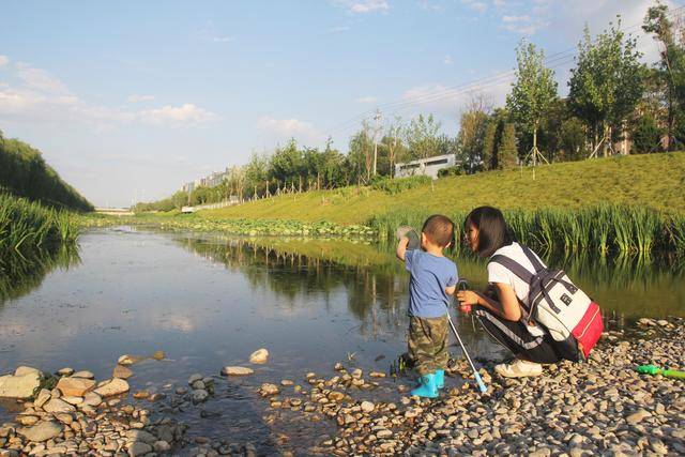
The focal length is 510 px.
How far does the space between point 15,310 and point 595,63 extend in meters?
37.4

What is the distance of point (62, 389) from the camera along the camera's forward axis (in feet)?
14.9

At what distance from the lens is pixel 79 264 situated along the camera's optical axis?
1467cm

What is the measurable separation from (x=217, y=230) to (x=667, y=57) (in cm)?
3525

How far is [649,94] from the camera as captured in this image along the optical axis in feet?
145

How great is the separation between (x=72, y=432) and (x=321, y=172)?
56853mm

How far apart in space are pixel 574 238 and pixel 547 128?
29170 mm

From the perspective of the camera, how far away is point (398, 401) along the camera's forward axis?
4.56 meters

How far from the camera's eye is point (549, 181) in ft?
102

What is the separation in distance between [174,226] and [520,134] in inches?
1226

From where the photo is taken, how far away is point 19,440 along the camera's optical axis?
141 inches

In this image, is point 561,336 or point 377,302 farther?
point 377,302

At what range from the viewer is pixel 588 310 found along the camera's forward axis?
462cm

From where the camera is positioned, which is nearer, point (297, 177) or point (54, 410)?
point (54, 410)

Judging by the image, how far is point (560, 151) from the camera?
1745 inches

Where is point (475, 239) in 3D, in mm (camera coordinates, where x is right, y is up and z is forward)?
(1209, -97, 4594)

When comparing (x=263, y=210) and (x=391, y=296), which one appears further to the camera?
(x=263, y=210)

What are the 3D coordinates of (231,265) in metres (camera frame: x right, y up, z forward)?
(-3.30, -1.12, 15.07)

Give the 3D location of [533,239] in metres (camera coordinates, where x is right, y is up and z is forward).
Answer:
(7.59, -0.43, 20.11)

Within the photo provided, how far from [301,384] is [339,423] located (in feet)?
3.16

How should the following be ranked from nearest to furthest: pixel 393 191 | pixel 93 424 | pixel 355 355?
pixel 93 424
pixel 355 355
pixel 393 191

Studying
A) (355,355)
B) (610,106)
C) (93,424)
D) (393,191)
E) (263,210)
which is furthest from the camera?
(263,210)

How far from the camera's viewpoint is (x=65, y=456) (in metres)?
3.42
